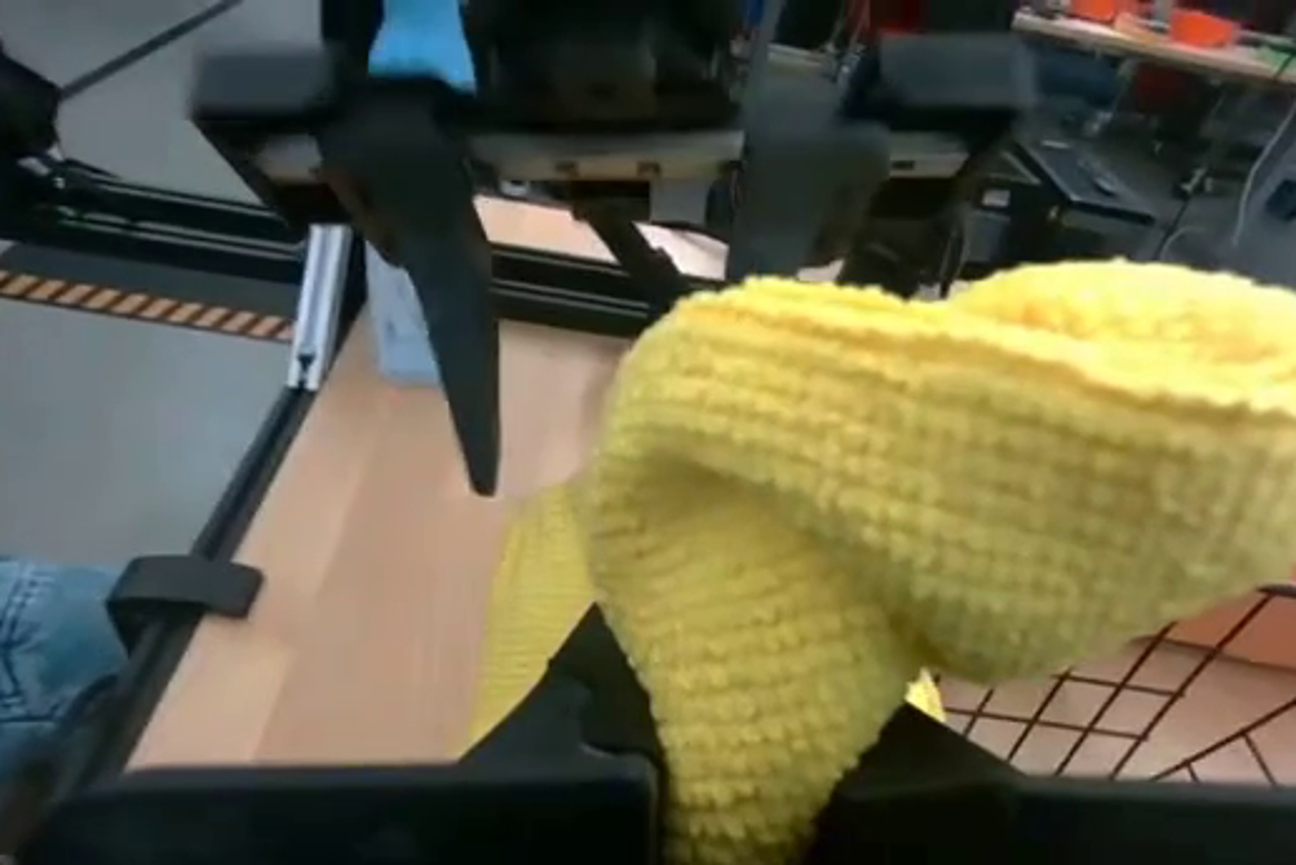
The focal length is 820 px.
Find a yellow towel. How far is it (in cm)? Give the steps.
Location: (901, 490)
Opposite edges: (761, 282), (1011, 676)
Apparent size = sqrt((1011 - 761)^2 + (676 - 282)^2) = 467 px
Real size: about 3.8 cm
Depth = focal length * real size / apparent size = 820 * 3.8 / 467 = 6.7 cm
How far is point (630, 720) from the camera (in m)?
0.07
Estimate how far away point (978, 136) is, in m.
0.17
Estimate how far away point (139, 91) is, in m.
2.53
